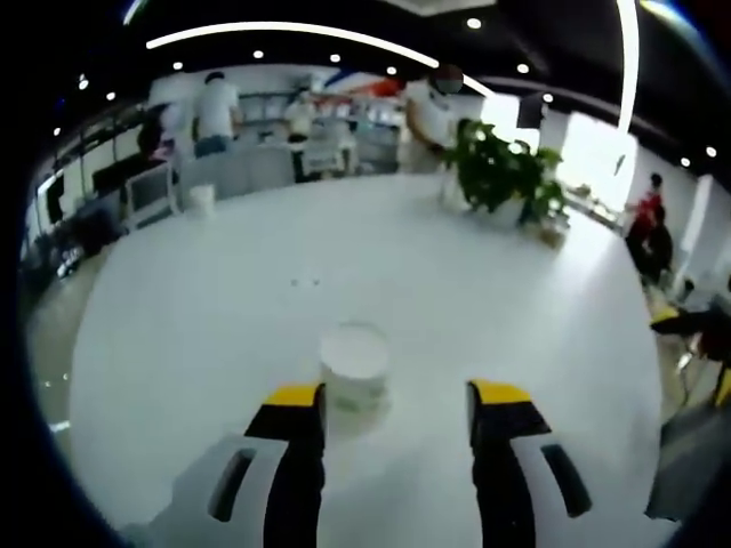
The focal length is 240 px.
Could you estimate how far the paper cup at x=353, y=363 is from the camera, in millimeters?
about 153 mm

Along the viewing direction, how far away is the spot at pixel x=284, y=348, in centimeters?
about 24.4 cm

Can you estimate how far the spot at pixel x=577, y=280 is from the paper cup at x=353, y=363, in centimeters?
about 58.0 cm

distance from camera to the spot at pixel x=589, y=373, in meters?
about 0.243 m

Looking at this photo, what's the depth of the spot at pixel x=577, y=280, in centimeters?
about 47.1 cm

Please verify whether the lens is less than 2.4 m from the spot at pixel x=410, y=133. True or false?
true

